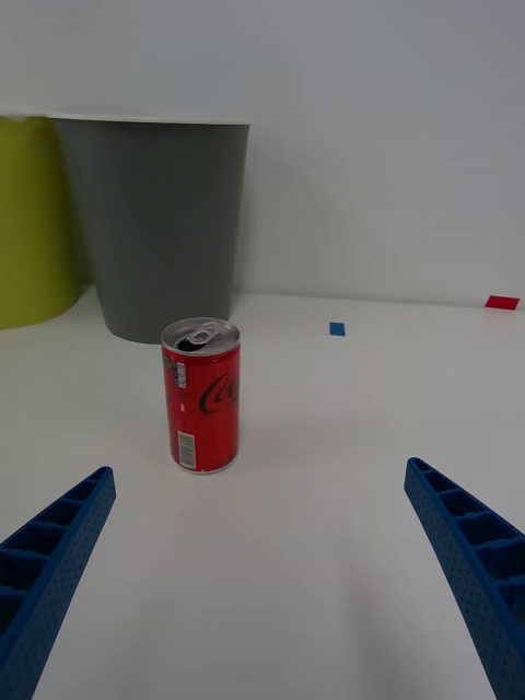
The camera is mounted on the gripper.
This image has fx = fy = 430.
1. Is distance camera to the can at <202, 394> smaller than 5.7 inches?
No.
2. Is it point <478, 253> or point <259, 2> that's closer to the camera? Use a full sentence.
Of point <478, 253> and point <259, 2>, the one in front from the camera's view is point <259, 2>.
3. How far is the gray bin at <153, 223> from me, looking through this camera? Report lengths in inches. Use a full sentence.
The camera depth at the gray bin at <153, 223> is 16.5 inches.
